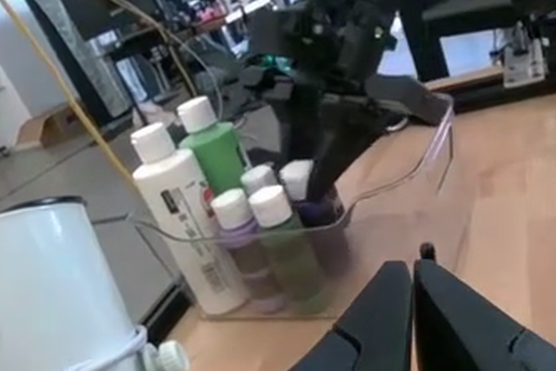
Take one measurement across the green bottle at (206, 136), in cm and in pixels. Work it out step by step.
True span ≈ 8.3 cm
Edges: (182, 103), (241, 185)
Span in pixels = sqrt((241 - 182)^2 + (185 - 103)^2) = 101 px
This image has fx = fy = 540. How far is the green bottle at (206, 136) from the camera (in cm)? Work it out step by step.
Depth = focal length * true span / span in pixels = 540 * 8.3 / 101 = 44.4 cm
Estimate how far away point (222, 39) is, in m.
4.642
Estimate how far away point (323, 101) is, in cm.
39.2
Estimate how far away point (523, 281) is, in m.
0.379
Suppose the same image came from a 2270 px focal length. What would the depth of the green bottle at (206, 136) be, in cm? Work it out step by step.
Depth = focal length * true span / span in pixels = 2270 * 8.3 / 101 = 186.5 cm
